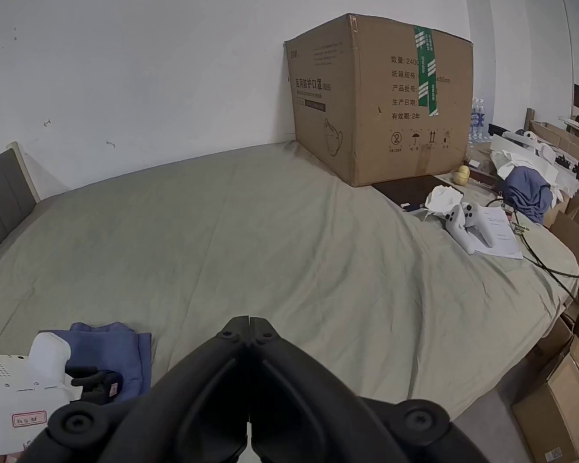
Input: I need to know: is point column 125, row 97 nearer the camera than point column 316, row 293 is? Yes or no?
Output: no
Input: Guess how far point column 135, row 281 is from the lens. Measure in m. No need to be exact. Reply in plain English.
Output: I'd estimate 0.43 meters.
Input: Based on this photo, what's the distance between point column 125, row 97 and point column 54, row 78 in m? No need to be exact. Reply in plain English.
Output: ~0.42 meters
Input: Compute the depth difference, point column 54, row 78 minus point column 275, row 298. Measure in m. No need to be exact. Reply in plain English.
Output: 0.23 meters farther.
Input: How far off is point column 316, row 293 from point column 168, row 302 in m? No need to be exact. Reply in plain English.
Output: About 0.26 meters, straight-line.
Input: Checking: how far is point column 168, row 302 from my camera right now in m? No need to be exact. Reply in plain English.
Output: 0.39 meters from the camera.
